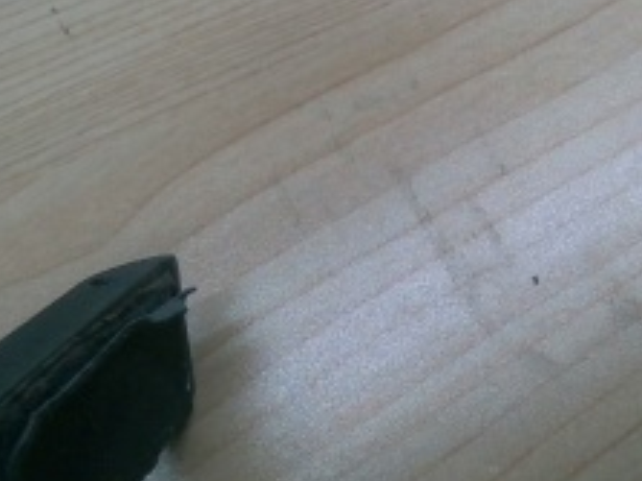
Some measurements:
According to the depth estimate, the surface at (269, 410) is 0.099 m from the camera.
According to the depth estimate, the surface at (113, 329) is 0.075 m from the camera.
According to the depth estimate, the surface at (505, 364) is 0.095 m from the camera.
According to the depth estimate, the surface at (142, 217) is 0.113 m from the camera.
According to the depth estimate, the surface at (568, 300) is 0.097 m from the camera.
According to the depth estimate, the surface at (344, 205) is 0.108 m from the camera.
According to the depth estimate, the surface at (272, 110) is 0.116 m from the camera.
